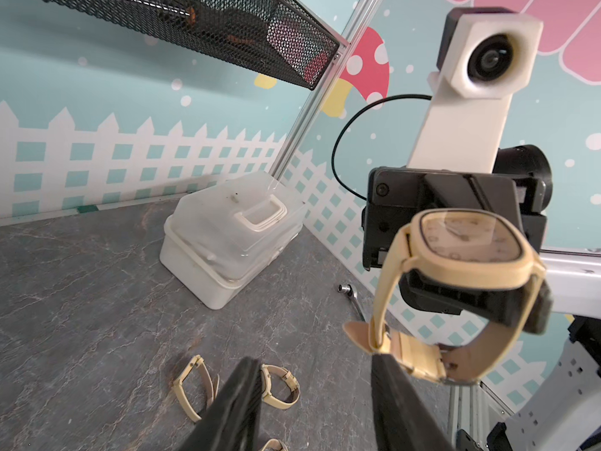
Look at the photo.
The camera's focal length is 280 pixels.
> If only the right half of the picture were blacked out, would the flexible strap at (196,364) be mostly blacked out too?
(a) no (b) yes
(a)
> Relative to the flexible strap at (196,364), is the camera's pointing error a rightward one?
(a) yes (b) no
(a)
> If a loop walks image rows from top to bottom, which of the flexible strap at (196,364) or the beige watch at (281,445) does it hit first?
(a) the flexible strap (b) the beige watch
(a)
